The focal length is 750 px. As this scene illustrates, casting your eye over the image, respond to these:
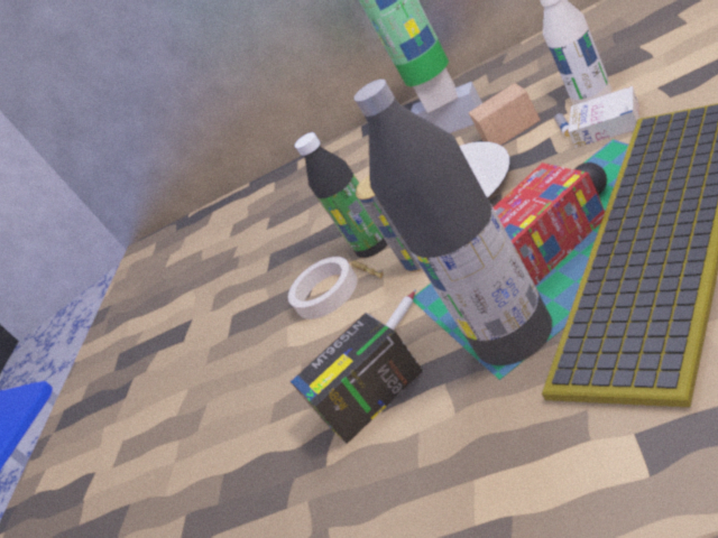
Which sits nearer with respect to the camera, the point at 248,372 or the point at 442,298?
the point at 442,298

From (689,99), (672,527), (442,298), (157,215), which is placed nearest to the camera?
(672,527)

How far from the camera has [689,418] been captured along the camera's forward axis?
0.611 m

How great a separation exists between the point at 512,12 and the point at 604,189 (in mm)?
539

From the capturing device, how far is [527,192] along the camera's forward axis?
33.33 inches

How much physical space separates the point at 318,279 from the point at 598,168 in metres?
0.415

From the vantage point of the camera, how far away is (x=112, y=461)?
1.006m

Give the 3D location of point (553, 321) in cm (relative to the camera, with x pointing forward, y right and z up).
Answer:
(77.2, 20.1, -5.4)

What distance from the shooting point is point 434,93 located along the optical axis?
3.791 ft

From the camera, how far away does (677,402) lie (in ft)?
2.030

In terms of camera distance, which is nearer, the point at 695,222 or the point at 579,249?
the point at 695,222

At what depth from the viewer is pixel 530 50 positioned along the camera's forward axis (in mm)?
1282

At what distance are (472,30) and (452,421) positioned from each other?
0.819 m

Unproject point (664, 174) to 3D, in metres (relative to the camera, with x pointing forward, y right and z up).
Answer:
(0.828, 0.339, 0.105)

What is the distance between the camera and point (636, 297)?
719mm

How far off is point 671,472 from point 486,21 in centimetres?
93.5

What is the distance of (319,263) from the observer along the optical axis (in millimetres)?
1062
